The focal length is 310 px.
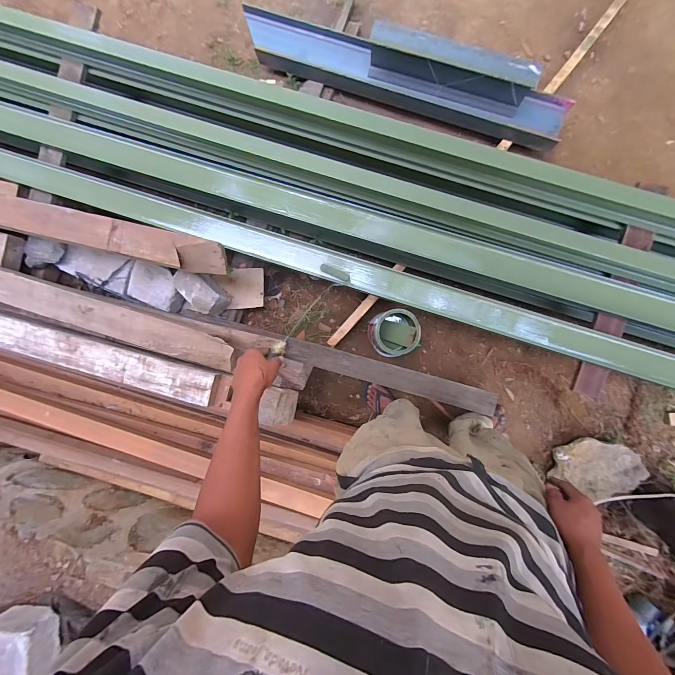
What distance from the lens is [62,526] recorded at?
1.019 m

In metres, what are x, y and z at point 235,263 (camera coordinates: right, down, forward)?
(-0.420, -0.307, 1.296)

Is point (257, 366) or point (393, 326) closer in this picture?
point (257, 366)

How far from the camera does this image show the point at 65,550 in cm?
96.4

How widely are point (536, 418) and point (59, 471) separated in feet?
6.322

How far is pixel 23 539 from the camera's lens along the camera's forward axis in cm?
95.9

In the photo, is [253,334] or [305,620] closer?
[305,620]

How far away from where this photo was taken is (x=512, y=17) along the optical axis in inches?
49.70

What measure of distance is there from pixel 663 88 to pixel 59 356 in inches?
95.50

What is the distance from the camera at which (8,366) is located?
4.192ft

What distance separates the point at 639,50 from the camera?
4.118 feet

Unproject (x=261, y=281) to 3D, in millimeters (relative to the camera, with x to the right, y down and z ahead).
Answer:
(-303, -222, 1246)

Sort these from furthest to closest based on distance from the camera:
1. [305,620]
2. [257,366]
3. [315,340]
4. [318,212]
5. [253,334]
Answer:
[315,340] > [253,334] > [318,212] > [257,366] > [305,620]

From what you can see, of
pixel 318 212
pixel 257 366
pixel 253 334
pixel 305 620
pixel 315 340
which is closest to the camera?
pixel 305 620

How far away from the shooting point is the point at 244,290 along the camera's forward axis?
126.6 cm

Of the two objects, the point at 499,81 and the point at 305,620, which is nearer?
the point at 305,620

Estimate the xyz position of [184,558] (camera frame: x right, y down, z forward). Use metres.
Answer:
(-0.149, 0.216, 0.306)

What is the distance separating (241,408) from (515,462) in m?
0.560

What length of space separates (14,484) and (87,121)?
1.383 m

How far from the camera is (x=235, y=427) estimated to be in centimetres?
47.8

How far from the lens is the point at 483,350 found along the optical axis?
1.303 meters

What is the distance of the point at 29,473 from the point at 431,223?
1807mm

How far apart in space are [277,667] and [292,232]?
129.2cm
